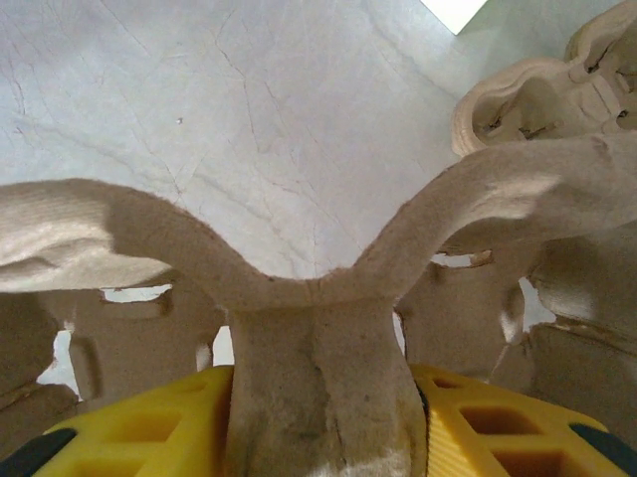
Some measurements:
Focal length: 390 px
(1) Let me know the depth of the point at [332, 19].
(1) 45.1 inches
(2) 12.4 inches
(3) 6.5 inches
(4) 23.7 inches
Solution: (2) 12.4 inches
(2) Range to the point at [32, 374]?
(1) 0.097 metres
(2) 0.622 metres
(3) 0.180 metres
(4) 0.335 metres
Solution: (1) 0.097 metres
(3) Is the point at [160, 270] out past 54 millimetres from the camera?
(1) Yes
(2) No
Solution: (1) Yes
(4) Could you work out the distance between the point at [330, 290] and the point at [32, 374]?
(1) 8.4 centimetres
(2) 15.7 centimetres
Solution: (1) 8.4 centimetres
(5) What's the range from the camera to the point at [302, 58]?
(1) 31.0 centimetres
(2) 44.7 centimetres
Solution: (1) 31.0 centimetres
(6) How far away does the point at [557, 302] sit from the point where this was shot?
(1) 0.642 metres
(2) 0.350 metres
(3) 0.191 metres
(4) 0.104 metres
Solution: (4) 0.104 metres
